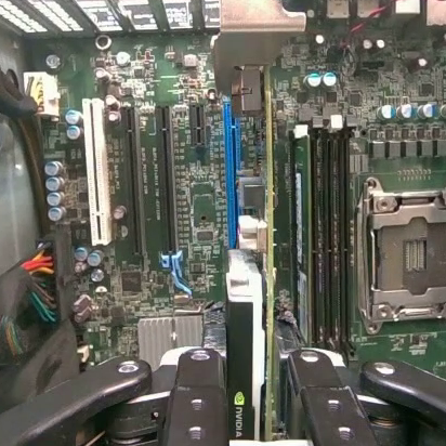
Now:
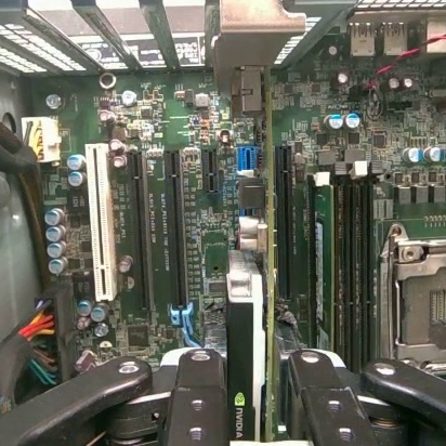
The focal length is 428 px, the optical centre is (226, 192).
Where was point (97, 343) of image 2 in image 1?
[93, 288]
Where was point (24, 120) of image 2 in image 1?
[26, 75]
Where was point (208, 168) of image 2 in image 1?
[196, 122]
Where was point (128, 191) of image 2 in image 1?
[122, 145]
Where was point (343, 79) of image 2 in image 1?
[320, 41]
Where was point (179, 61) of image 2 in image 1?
[169, 24]
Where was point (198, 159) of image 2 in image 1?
[187, 116]
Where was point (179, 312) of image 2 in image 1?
[169, 256]
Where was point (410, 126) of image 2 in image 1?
[384, 86]
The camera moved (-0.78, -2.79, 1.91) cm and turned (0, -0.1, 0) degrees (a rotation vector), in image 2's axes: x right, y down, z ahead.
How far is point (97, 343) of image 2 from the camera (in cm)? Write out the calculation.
In image 1: (93, 288)
Lens distortion: small
With the camera's turn undone = (93, 288) rotated by (0, 0.1, 0) degrees = (94, 288)
Shift in y = 288 − 343 = -55 px
Pixels from centre = 288 − 192 = 96 px
Depth = (focal length × move down − pixels from centre × move ahead) ÷ shift = (428 × (-2.79) − 96 × 1.91) ÷ (-55) = (-1194.12 − 183.36) ÷ (-55) = -1377.48 ÷ (-55) = 25.0 cm
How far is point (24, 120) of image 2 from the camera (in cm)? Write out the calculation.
In image 1: (26, 75)
Lens distortion: small
With the camera's turn undone = (26, 75) rotated by (0, 0.1, 0) degrees = (27, 75)
Shift in y = 75 − 120 = -45 px
Pixels from centre = 75 − 192 = -117 px
Depth = (focal length × move down − pixels from centre × move ahead) ÷ shift = (428 × (-2.79) − (-117) × 1.91) ÷ (-45) = (-1194.12 − (-223.47)) ÷ (-45) = -970.65 ÷ (-45) = 21.6 cm
